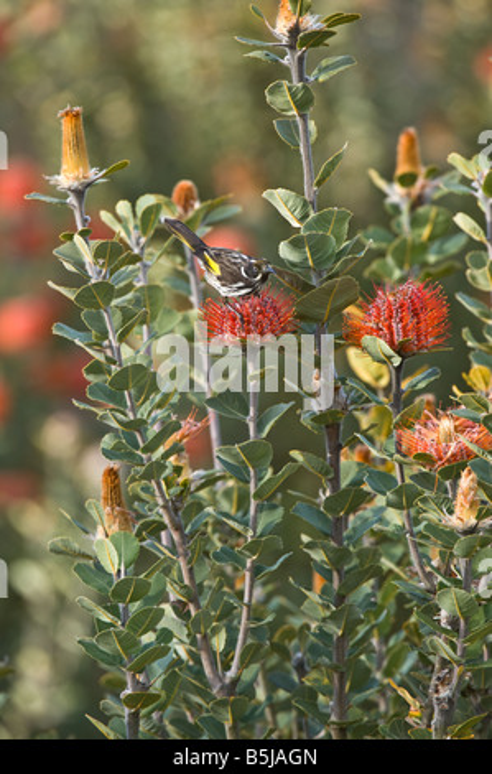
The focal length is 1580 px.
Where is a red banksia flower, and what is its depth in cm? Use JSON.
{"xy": [402, 318], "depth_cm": 192.8}
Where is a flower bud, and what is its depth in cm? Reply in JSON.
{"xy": [73, 147], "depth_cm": 191.5}
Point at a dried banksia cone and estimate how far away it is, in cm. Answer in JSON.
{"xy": [114, 501], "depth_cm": 195.8}
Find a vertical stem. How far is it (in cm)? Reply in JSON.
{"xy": [328, 433], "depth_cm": 195.4}
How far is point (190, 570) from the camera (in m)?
1.989
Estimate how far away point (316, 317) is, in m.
1.887
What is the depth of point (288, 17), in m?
1.886
